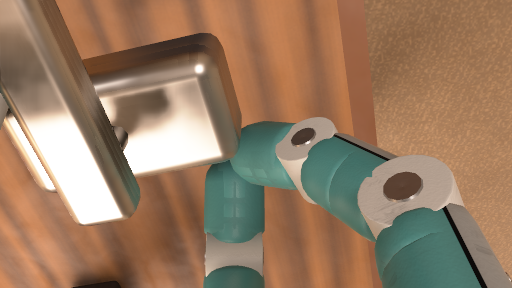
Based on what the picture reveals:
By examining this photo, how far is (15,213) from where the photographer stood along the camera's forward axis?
16.12 inches

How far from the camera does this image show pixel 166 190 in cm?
39.5

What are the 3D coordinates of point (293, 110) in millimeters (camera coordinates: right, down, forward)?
(30, -27, 352)

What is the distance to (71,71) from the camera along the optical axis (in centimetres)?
7.7

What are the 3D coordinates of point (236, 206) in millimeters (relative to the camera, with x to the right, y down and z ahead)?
(-6, 18, 126)

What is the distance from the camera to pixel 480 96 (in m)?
1.234

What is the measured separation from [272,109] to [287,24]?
69 millimetres

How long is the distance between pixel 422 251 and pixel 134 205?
2.23 inches

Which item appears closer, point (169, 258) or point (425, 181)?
point (425, 181)

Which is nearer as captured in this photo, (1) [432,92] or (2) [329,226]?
(2) [329,226]

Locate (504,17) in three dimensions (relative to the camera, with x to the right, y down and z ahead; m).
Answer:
(0.627, -0.319, 1.115)

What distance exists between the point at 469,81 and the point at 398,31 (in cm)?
25.9

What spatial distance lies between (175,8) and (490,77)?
1.136 m

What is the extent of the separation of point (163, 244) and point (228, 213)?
0.326 meters

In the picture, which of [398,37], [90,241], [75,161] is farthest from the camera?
[398,37]

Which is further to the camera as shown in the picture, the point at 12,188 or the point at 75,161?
the point at 12,188

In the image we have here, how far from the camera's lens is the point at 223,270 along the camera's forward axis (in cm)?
12.2

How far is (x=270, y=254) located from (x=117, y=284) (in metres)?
0.159

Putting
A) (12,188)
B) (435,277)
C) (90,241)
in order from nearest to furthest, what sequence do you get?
(435,277) < (12,188) < (90,241)

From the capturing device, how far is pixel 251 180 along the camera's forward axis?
0.125m

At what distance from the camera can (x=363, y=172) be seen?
0.089 meters

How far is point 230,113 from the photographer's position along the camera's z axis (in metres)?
0.107

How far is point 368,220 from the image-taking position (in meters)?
0.080
